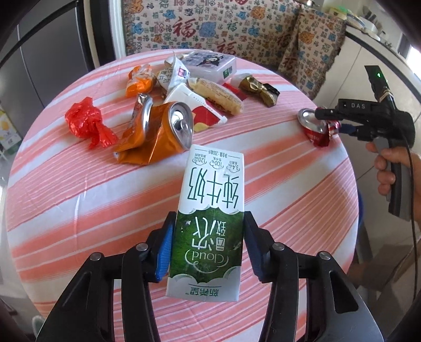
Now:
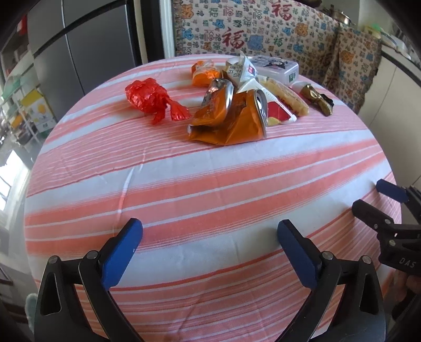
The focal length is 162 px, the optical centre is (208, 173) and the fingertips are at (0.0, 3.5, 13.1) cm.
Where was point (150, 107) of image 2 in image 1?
[86, 133]
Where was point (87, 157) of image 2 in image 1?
[45, 189]
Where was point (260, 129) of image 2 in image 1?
[177, 145]
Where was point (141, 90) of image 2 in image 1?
[77, 116]
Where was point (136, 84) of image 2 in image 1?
[73, 109]
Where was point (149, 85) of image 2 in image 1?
[83, 110]
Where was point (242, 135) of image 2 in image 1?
[162, 153]
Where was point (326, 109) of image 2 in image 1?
[268, 100]
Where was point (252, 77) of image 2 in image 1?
[181, 81]
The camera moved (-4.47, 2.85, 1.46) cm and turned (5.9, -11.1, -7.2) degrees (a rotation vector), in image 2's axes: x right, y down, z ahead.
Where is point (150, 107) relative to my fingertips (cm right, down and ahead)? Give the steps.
In image 1: (86, 133)
Lens distortion: too large to triangulate
Depth ≈ 17.2 cm
Right of the camera ≈ -6.9 cm
Down from the camera ≈ -7.8 cm
Offset = (right, down, depth) - fingertips = (-6.9, -7.8, 17.2) - (0.0, 3.5, 13.1) = (-6.9, -11.3, 4.1) cm
Would the fingertips close on that exact spot? no
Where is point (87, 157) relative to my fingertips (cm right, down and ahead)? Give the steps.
In image 1: (45, 189)
Lens distortion: large, but it mostly cancels out here
Without the rotation = (45, 189) rotated by (-5.9, 11.1, 7.2) degrees = (96, 186)
Parallax in y = 186 - 157 = 29 px
Pixels from centre = 186 - 173 = 13 px
Depth = (focal length * move down - pixels from centre * move ahead) / parallax = (162 * 2.85 - 13 * 1.46) / 29 = (461.7 - 18.98) / 29 = 442.72 / 29 = 15.3 cm
Right of the camera ≈ -14.5 cm
Down from the camera ≈ -1.8 cm
Offset = (right, down, depth) - fingertips = (-14.5, -1.8, 15.3) - (0.0, 3.5, 13.1) = (-14.5, -5.3, 2.2) cm
Would the fingertips close on that exact spot? no
